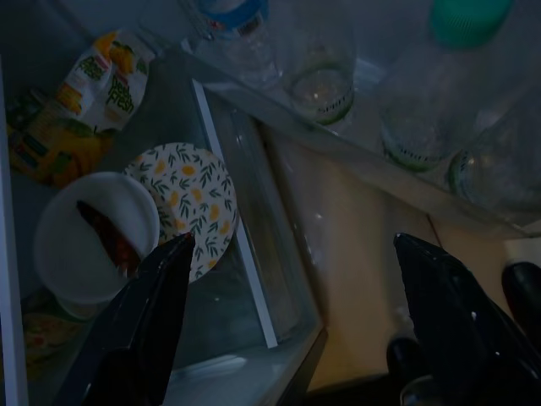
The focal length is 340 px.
Prompt: Depth estimate for the point at (276, 293), please. No need to be exact.
Response: Seen from the camera, the point at (276, 293) lies at a depth of 16 inches.

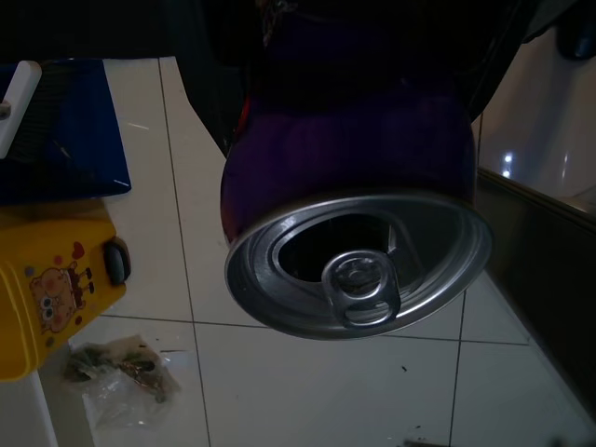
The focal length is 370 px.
Prompt: Depth estimate for the point at (163, 357), please. No need to be exact.
Response: Seen from the camera, the point at (163, 357) lies at a depth of 30 inches.

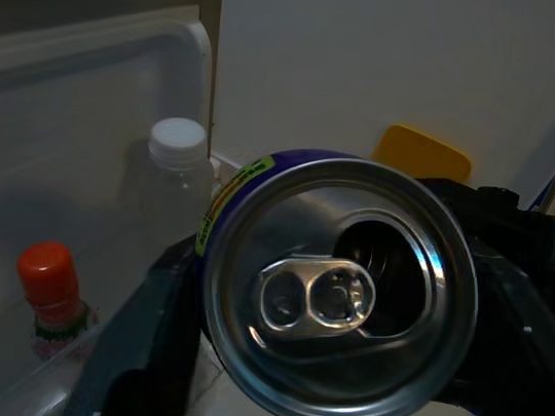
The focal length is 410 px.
Prompt: Depth estimate for the point at (400, 360), please. No need to be exact.
Response: Seen from the camera, the point at (400, 360) lies at a depth of 3 inches.

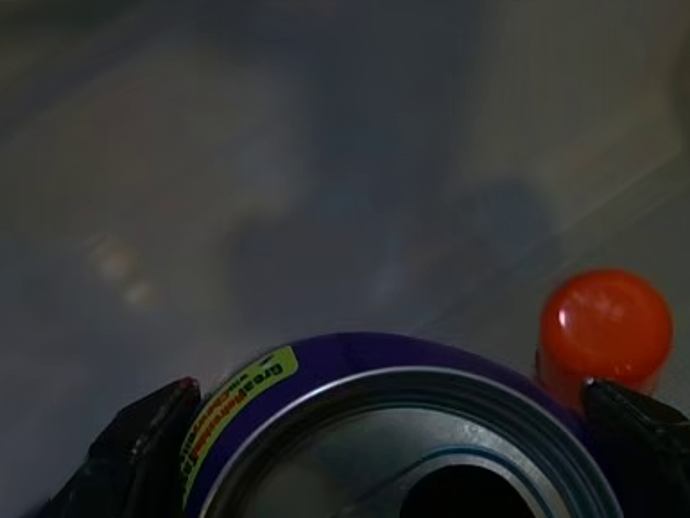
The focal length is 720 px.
Prompt: Depth estimate for the point at (269, 441), please. No need to be exact.
Response: Seen from the camera, the point at (269, 441) lies at a depth of 3 inches.

